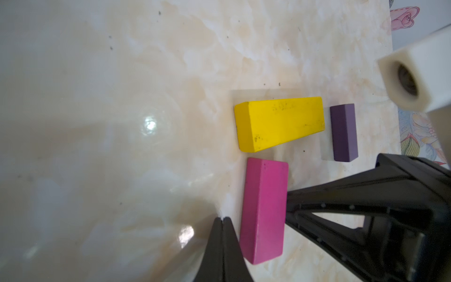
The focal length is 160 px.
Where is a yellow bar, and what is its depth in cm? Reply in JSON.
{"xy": [271, 121], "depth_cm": 10.4}
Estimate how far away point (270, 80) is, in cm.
12.8
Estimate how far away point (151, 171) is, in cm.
7.9
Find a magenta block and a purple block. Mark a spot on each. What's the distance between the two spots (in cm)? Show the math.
Magenta block: pixel (266, 173), depth ≈ 10.1 cm
Purple block: pixel (342, 112), depth ≈ 17.5 cm
Difference in the image plane ≈ 11.4 cm
Depth difference = 17.5 - 10.1 = 7.4 cm
Straight-line distance = sqrt(difference in the image plane^2 + depth difference^2) = sqrt(11.4^2 + 7.4^2) = 13.6 cm
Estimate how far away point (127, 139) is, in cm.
7.3
